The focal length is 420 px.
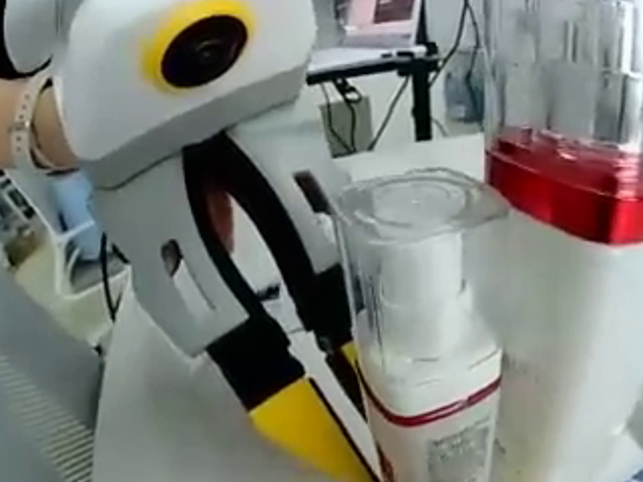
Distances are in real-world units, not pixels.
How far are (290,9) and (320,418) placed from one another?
0.374 feet

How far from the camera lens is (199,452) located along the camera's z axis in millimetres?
178

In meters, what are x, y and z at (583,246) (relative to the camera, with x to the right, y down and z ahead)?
(0.040, -0.001, 0.058)

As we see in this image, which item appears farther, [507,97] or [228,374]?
[228,374]

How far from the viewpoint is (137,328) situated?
0.290 meters

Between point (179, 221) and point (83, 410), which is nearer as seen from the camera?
point (179, 221)

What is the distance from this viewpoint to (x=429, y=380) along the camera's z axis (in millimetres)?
75

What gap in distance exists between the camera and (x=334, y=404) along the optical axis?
7.42 inches

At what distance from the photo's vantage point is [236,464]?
0.168 metres

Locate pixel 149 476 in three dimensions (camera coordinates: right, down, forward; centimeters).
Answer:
(-8.9, 10.4, 17.0)

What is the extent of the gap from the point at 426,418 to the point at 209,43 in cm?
9.9

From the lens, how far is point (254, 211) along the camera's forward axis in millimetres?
144

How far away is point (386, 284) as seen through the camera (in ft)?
0.229

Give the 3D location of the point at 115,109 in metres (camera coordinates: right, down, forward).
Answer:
(-0.053, -0.035, 0.096)

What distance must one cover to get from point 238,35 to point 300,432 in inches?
4.28

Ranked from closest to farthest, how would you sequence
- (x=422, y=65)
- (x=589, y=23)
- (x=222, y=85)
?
(x=589, y=23) → (x=222, y=85) → (x=422, y=65)

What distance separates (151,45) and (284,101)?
0.195ft

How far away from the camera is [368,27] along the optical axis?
71.6 centimetres

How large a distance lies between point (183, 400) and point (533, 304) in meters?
0.198

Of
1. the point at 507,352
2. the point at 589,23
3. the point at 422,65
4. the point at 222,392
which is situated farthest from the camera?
the point at 422,65

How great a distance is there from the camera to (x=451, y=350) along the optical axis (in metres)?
0.073

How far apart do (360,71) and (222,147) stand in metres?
0.523
